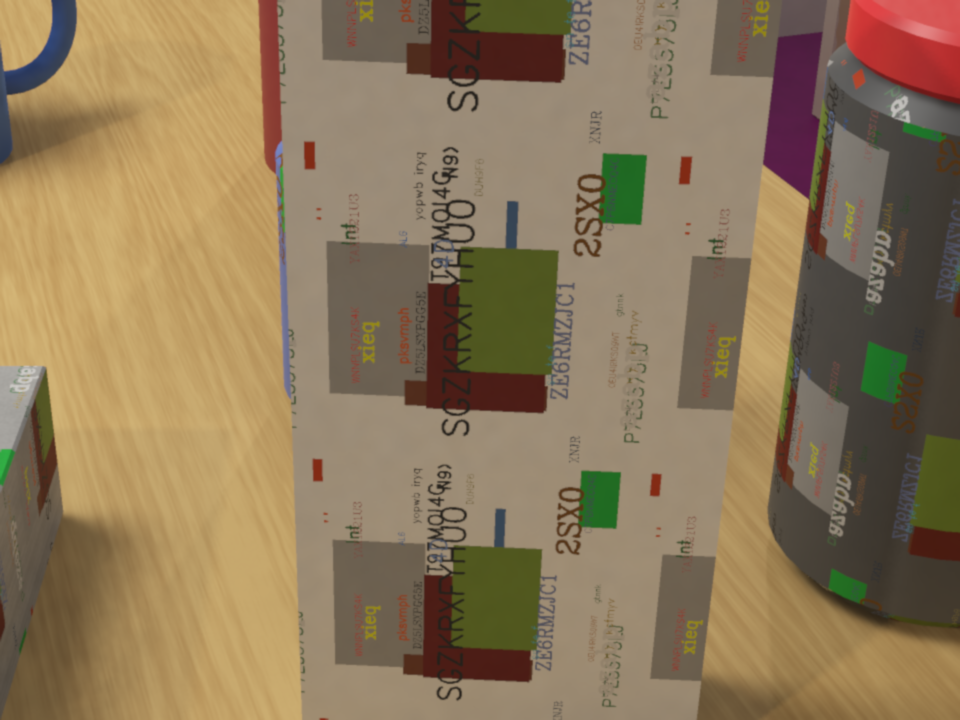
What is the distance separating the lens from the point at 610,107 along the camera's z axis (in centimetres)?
29.4

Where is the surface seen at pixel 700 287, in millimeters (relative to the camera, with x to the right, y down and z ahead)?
(42, -14, 311)

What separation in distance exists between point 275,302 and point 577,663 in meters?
0.240

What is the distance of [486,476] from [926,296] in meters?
0.112

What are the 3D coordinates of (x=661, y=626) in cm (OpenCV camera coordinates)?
(3.9, 5.7, 35.0)

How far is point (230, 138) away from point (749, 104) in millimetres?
428

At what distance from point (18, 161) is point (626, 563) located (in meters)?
0.404

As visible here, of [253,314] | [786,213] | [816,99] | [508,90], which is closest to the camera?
[508,90]

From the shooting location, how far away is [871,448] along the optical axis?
15.54 inches

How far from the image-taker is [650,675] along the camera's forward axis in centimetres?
35.7

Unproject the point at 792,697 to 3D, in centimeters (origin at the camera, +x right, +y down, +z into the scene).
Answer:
(7.4, 8.0, 39.2)

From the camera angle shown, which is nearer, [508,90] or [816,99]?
[508,90]

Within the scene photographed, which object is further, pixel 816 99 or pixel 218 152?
pixel 816 99

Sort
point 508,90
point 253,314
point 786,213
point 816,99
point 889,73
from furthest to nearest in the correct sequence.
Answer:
point 816,99
point 786,213
point 253,314
point 889,73
point 508,90

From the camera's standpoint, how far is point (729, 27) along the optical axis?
11.26 inches

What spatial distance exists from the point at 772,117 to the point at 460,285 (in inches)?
104.92

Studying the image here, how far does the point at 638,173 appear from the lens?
11.81 inches

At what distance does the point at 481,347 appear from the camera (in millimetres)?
319

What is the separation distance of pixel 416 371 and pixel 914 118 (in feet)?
0.408

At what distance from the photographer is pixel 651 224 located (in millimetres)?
305

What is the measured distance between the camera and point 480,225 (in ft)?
1.005

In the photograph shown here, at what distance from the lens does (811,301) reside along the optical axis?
1.316 feet
